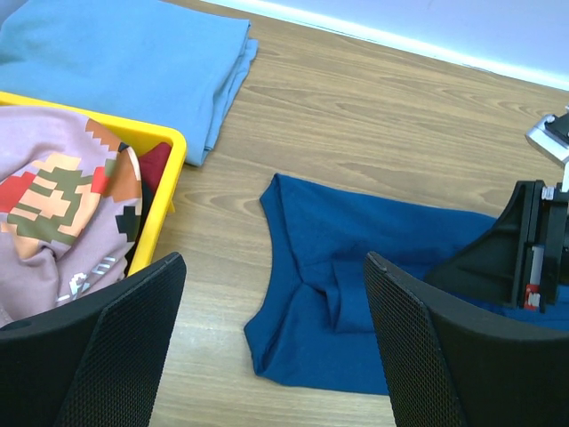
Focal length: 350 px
Q: how far the point at (57, 143) from the point at (552, 314)
Answer in mm. A rough figure will do. Leave out the unit.
A: 514
Q: how far the point at (396, 190) from the point at (140, 251)
Answer in mm. A rough figure will do. Leave out the unit.
A: 295
Q: how far the point at (182, 368) from the point at (403, 211)
Answer in mm. A rough figure will do. Leave out the unit.
A: 282
Q: Depth of the point at (403, 211) minus depth of the point at (182, 368) in mm? A rough figure will do. Leave out the unit.
A: 97
Q: which one closer to camera, the point at (140, 251) or the point at (396, 190)?
A: point at (140, 251)
